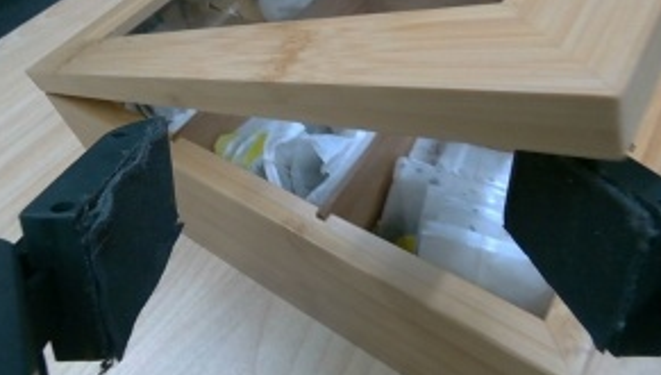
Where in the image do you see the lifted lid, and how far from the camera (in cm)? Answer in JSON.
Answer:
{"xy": [339, 78], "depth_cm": 8.4}

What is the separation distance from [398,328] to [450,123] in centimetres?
10.3

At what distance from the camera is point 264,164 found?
0.615 feet

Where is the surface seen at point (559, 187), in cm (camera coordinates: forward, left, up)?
(7.7, -3.5, 0.0)

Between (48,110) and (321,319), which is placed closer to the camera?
(321,319)

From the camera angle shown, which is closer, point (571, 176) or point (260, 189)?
point (571, 176)

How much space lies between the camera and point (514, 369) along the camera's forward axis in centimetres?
13.2

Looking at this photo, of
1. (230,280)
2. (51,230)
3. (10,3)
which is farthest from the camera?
(10,3)

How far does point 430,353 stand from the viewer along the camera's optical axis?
0.161 m

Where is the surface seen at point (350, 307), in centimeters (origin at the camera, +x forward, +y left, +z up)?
(17.4, -0.7, -4.2)

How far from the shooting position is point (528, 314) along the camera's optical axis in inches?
5.10

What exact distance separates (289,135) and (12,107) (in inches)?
9.93

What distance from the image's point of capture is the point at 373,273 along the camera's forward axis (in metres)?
0.142

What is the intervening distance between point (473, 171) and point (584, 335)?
70mm

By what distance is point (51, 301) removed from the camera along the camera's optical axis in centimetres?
6.2

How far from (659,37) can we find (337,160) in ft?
0.409

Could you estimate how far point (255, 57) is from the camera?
105mm

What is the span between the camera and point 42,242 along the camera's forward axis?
0.199 ft
